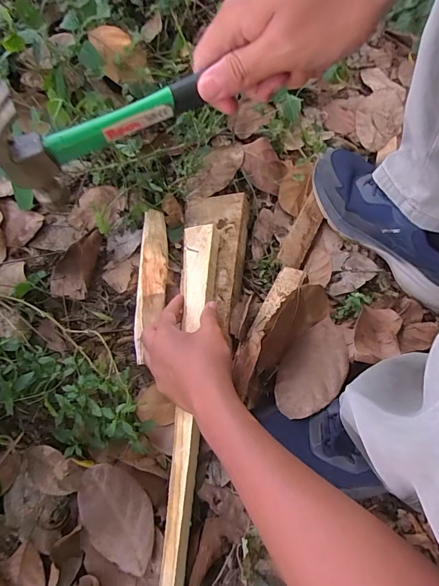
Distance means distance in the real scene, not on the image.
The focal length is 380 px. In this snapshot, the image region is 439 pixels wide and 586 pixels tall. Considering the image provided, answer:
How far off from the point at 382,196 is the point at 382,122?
0.751ft

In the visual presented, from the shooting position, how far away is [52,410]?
1.324 feet

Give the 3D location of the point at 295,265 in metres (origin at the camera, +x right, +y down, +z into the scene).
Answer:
(0.107, -0.039, 0.532)

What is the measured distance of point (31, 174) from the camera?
0.259 m

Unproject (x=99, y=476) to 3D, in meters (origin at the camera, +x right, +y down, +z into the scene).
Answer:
(-0.125, 0.191, 0.395)

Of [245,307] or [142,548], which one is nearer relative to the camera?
[142,548]

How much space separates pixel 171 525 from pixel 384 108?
0.696m

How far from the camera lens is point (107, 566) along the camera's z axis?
0.381m

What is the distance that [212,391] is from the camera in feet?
1.128

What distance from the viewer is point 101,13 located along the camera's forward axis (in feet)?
1.926

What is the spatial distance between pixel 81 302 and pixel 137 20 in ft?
1.830

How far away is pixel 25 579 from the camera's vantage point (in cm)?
37.2

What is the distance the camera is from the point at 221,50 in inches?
9.61

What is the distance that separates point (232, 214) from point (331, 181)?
15.0cm

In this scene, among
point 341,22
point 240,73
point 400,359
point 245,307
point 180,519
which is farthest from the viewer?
point 245,307

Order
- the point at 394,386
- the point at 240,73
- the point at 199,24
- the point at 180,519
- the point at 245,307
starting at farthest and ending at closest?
the point at 199,24 > the point at 245,307 > the point at 180,519 > the point at 394,386 > the point at 240,73

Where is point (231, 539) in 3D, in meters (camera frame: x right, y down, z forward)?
(0.012, 0.248, 0.383)

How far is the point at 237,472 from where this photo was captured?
0.935 ft

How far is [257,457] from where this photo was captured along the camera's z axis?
0.283 metres

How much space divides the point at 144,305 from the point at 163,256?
7.5 cm

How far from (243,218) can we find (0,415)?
0.377 metres

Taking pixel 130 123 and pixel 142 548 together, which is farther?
pixel 142 548

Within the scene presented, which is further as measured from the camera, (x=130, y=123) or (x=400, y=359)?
(x=400, y=359)
